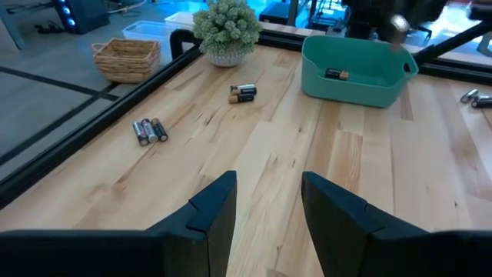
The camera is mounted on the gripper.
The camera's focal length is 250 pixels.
Edge to edge, the teal bin spans 0.187 m.
Of the silver-and-black AA battery at x=159, y=131 and the plant, the one nearer the lens is the silver-and-black AA battery.
The teal bin lies at roughly 0.543 m from the camera.
